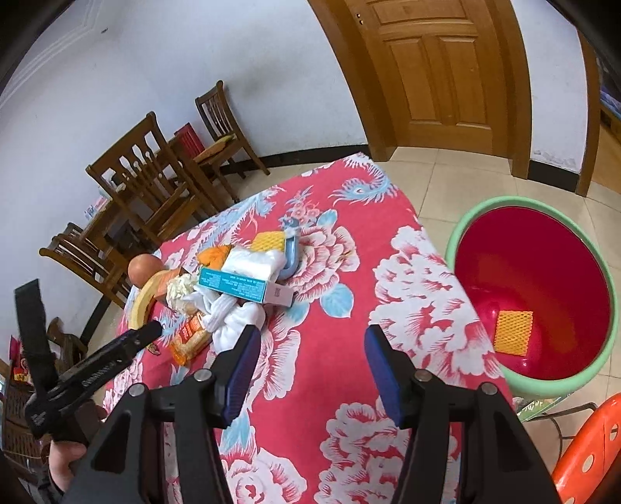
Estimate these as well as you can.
the teal carton at pixel (233, 286) / the point at (460, 130) distance: 152.0 cm
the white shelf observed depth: not found
